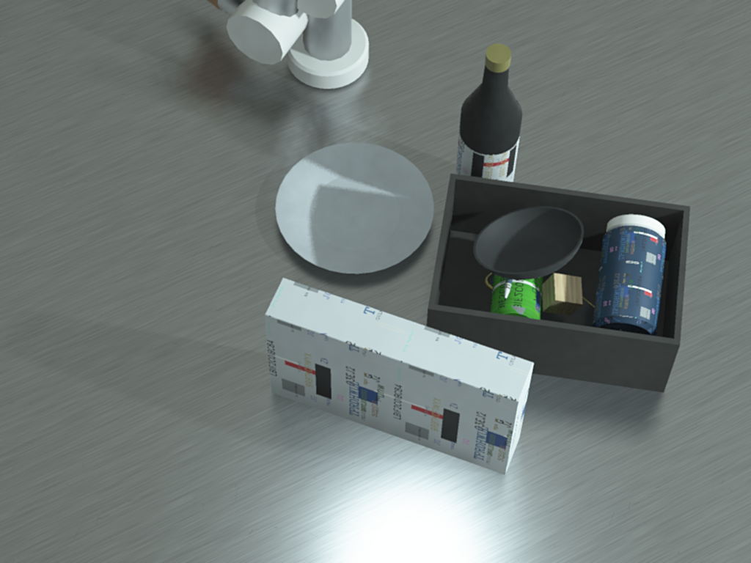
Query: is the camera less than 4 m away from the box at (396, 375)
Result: yes
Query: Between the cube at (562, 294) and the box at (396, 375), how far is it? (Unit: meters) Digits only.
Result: 0.26
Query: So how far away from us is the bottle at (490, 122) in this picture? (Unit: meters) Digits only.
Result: 2.01
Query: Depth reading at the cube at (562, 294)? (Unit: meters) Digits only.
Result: 2.02
